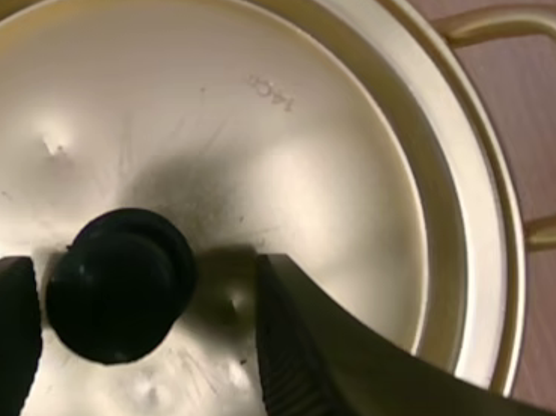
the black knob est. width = 2 centimetres
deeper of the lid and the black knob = the lid
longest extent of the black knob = 3 centimetres
